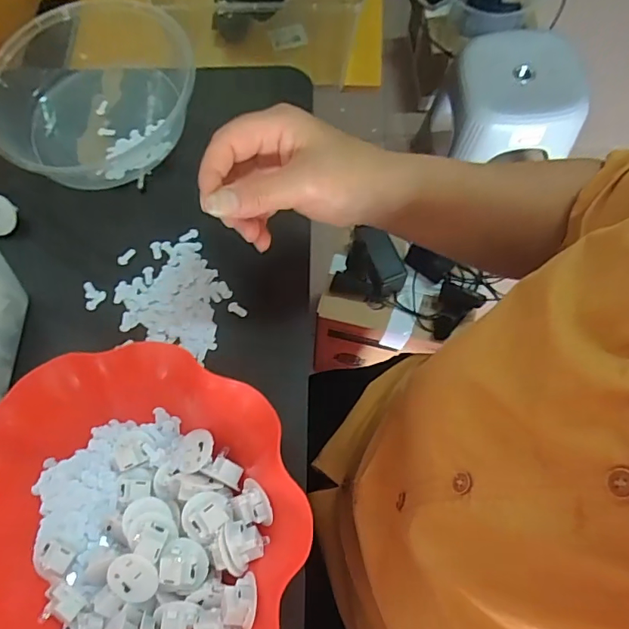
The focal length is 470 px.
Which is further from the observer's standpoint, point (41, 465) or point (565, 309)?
point (41, 465)

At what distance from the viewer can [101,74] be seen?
1.680 ft

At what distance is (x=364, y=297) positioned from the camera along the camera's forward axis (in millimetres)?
917

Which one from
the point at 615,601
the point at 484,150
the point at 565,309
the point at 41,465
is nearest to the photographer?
the point at 615,601

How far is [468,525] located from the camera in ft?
0.778

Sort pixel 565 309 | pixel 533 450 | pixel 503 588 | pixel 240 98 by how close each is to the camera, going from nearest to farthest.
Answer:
pixel 503 588, pixel 533 450, pixel 565 309, pixel 240 98

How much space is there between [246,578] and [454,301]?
2.403 feet

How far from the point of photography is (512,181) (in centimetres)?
40.2

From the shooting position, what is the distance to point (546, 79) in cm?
117.2

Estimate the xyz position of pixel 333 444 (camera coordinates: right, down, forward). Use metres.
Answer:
(0.017, 0.128, 0.443)

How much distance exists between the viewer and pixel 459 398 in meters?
0.281

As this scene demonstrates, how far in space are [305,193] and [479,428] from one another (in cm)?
17.6

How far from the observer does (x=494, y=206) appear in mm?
393

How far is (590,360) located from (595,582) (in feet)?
0.321

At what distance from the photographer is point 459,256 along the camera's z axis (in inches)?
16.78

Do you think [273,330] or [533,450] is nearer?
[533,450]

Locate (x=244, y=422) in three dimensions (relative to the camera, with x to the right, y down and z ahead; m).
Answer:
(-0.048, 0.075, 0.309)

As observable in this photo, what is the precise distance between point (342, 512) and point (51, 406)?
25.2cm

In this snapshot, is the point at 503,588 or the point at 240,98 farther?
the point at 240,98

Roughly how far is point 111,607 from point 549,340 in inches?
11.90

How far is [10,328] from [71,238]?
10.2 cm

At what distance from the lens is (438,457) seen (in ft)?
0.924

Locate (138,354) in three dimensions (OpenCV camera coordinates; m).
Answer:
(-0.120, 0.030, 0.313)
